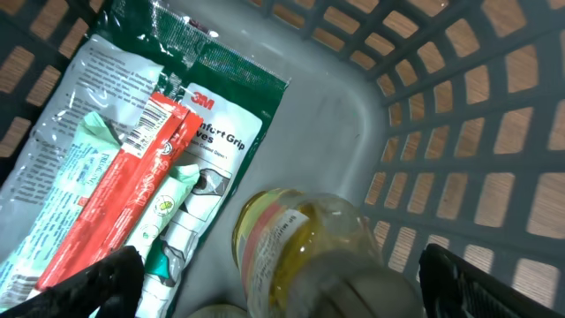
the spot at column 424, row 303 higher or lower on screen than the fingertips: lower
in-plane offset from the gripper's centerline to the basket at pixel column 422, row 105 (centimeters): right by 9.7 and up by 1.7
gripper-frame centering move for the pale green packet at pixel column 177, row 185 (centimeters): left by 6.7 and down by 2.3
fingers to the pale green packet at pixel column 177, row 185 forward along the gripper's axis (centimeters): 8.4
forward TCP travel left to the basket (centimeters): 12.6
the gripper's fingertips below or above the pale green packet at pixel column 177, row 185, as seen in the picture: below
